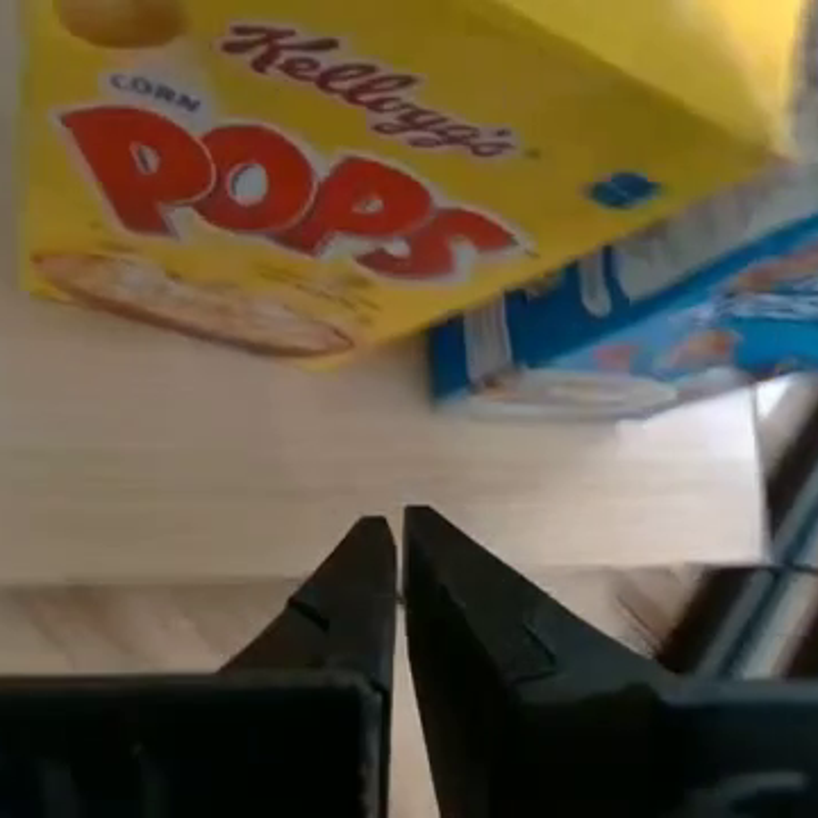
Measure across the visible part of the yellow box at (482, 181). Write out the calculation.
Real span ≈ 9.9 cm
Opposite edges: (28, 181), (735, 181)
Apparent span = 735 - 28 = 707 px
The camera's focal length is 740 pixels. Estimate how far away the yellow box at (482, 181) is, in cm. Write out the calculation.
Depth = focal length × real span / apparent span = 740 × 9.9 / 707 = 10.4 cm
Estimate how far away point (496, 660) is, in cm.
6.2
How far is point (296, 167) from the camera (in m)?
0.098
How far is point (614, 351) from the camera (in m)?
0.146
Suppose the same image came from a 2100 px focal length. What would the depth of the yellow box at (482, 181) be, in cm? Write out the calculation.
Depth = focal length × real span / apparent span = 2100 × 9.9 / 707 = 29.4 cm
